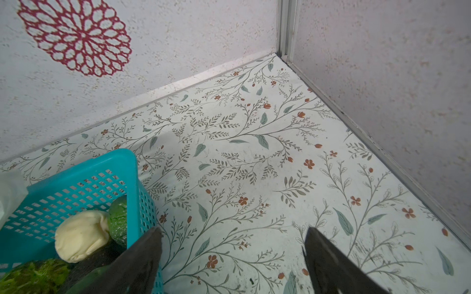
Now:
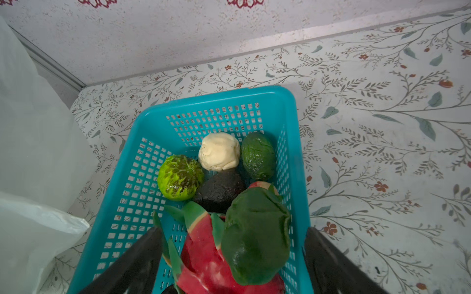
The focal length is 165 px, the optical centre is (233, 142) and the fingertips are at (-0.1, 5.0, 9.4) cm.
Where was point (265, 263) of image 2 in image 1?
out of view
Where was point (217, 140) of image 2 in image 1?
[71, 225]
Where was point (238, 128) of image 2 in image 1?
[104, 198]
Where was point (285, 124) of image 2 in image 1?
[139, 181]
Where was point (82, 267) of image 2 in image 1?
out of view
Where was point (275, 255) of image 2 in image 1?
out of view
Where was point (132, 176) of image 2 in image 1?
out of view
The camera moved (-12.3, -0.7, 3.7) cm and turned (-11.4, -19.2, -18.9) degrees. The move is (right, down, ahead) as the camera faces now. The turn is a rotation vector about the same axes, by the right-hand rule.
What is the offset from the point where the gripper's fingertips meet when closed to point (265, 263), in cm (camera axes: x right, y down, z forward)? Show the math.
In image 1: out of view, so can't triangulate
Estimated depth ≈ 12.8 cm
Right of the camera ≈ 2.4 cm
Down from the camera ≈ 8.8 cm
From the fingertips = (right, down, depth) − fingertips = (2.4, 8.8, 12.8) − (-0.1, 5.0, 9.4) = (2.5, 3.8, 3.4) cm
Between the fingers? no
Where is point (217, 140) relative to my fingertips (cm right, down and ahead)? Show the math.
In image 1: (71, 225)
Lens distortion: small
Corrected for the turn = (71, 225) rotated by (11.4, 19.2, 18.9) degrees = (151, 141)
Disparity in x = 151 − 217 = -66 px
Pixels from centre = 151 − 233 = -82 px
Depth = (focal length × move right − pixels from centre × move ahead) ÷ disparity = (165 × (-12.3) − (-82) × 3.7) ÷ (-66) = (-2029.5 − (-303.4)) ÷ (-66) = -1726.1 ÷ (-66) = 26.2 cm
Right of the camera = (x − centre x) × depth ÷ focal length = (217 − 233) × 26.2 ÷ 165 = -2.5 cm
Down from the camera = (y − centre y) × depth ÷ focal length = (140 − 142) × 26.2 ÷ 165 = -0.3 cm
From the fingertips = (right, down, depth) − fingertips = (-2.5, -0.3, 26.2) − (-0.1, 5.0, 9.4) = (-2.4, -5.3, 16.8) cm
Between the fingers? no
